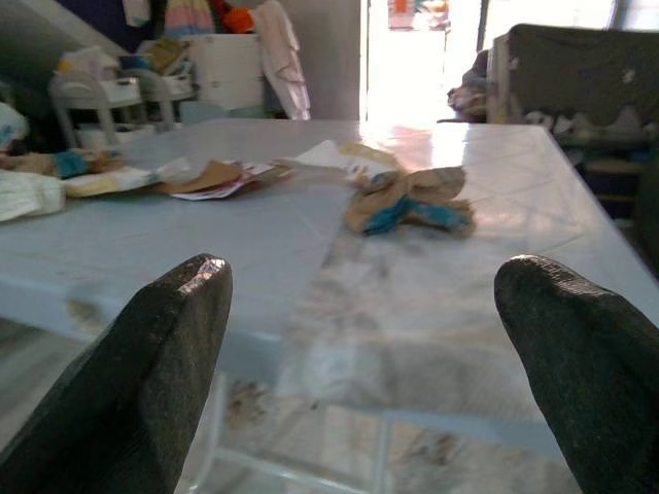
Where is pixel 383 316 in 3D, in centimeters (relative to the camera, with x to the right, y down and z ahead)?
(3.3, 4.2, 24.3)

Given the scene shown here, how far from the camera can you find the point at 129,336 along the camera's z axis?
0.064 metres

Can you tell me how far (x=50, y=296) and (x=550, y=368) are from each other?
0.971ft

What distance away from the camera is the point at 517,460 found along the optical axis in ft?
3.122

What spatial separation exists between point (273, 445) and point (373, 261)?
2.787 feet

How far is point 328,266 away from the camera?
0.300 meters

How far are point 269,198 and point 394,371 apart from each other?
27.6cm

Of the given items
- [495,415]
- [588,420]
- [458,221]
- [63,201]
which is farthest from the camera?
[63,201]

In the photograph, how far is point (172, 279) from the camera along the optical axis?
0.080 metres

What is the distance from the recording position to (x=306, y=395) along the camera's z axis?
20.3 centimetres

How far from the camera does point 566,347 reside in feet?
0.242

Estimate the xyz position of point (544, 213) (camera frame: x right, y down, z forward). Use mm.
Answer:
(204, -28, 390)

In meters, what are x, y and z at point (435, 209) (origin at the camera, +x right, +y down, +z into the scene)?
(0.087, -0.028, 0.337)

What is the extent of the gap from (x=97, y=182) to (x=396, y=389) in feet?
1.250

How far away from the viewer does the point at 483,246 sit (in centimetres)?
32.2

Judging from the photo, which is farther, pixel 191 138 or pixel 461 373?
pixel 191 138

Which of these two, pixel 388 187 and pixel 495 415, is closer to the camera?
pixel 495 415

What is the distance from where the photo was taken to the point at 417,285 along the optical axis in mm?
273

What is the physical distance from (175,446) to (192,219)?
34.0 cm

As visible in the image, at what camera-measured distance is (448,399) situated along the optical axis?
187mm

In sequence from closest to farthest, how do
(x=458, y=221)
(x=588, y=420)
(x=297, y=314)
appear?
(x=588, y=420) < (x=297, y=314) < (x=458, y=221)

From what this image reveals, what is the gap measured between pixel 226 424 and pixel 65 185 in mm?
803

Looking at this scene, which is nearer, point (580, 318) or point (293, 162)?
point (580, 318)
